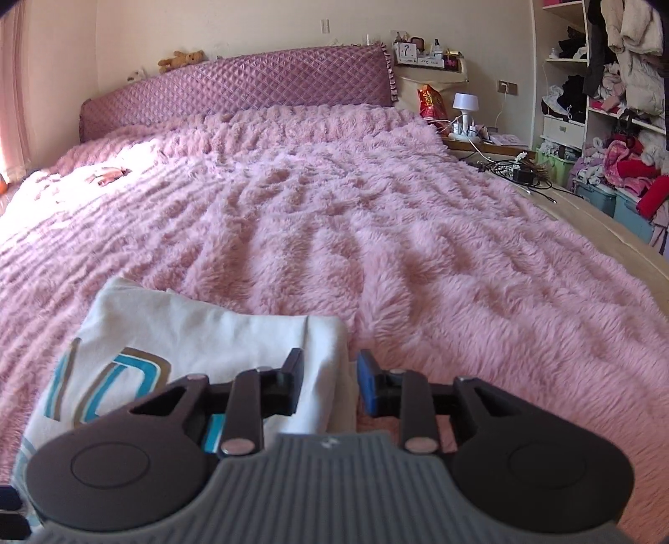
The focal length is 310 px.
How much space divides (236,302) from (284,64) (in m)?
1.656

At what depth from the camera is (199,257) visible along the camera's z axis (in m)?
0.348

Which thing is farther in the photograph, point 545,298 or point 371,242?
point 371,242

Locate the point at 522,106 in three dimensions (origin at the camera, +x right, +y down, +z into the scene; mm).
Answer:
(1412, -1277, 1709)

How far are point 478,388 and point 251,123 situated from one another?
4.835ft

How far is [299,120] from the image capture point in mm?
1279

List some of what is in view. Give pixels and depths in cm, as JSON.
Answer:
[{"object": "white lamp", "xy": [465, 104], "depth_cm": 101.2}, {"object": "pink bedspread", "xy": [376, 234], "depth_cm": 38.7}, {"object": "quilted purple headboard", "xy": [233, 87], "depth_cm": 143.8}]

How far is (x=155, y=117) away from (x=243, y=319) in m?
1.859

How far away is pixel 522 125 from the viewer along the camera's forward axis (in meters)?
1.786

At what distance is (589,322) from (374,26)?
6.722 feet

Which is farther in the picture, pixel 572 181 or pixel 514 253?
pixel 572 181

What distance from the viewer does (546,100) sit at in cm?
159.7

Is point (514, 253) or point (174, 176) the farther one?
point (174, 176)

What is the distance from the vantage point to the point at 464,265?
309 millimetres

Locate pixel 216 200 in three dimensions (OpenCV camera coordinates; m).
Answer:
(-0.235, -0.167, 0.602)

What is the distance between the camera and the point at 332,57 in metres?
1.391

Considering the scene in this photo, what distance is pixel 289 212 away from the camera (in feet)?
1.609

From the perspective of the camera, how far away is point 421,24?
142.7cm
